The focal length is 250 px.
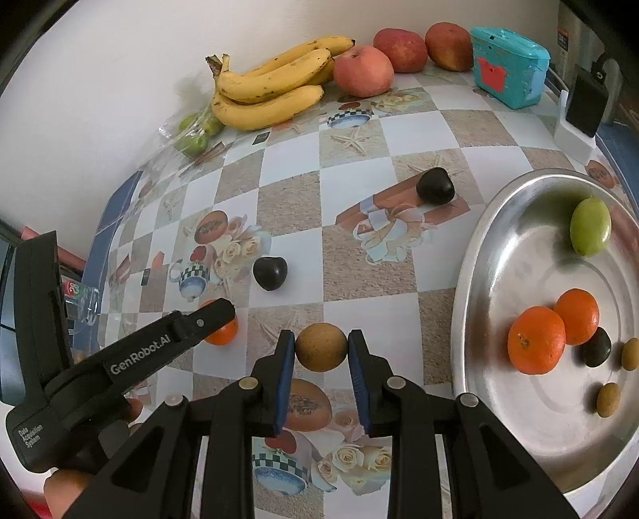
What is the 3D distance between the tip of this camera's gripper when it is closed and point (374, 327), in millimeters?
46

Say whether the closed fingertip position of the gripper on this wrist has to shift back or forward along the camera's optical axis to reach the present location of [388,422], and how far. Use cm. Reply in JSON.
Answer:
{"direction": "back", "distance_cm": 6.6}

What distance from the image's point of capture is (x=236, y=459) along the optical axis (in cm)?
4.3

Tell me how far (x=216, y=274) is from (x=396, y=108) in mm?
257

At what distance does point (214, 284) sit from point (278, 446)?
0.157m

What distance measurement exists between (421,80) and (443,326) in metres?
0.297

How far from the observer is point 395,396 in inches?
2.71

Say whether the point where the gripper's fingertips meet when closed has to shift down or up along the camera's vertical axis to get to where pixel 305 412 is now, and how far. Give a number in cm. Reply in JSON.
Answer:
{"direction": "down", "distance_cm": 6.1}

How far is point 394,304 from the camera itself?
0.514 ft

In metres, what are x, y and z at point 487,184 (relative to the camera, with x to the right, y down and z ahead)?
(0.136, -0.073, 0.153)

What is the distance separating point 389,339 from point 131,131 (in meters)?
0.642

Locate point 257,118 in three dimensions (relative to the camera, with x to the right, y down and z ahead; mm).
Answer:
(-77, -201, 262)

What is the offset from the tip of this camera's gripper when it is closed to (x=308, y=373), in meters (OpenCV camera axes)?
(-0.008, 0.033, 0.033)

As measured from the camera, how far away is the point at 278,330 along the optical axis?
181 millimetres

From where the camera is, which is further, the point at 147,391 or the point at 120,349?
the point at 147,391

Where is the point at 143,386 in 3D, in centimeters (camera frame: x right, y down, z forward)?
(-21.6, 13.8, 22.2)

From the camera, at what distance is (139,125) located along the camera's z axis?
361mm

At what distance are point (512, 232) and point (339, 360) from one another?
144mm

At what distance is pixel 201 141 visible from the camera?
31.0 centimetres

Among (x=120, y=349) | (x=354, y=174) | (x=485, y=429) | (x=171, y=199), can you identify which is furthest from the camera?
(x=171, y=199)

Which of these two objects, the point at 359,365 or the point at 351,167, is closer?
the point at 359,365

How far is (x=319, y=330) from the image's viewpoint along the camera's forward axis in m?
0.112

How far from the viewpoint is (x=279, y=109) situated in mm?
250

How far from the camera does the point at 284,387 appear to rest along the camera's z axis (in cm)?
8.0

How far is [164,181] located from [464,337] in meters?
0.474

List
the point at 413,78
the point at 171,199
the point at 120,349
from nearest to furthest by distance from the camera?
the point at 120,349 → the point at 413,78 → the point at 171,199

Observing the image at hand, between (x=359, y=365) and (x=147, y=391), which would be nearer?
(x=359, y=365)
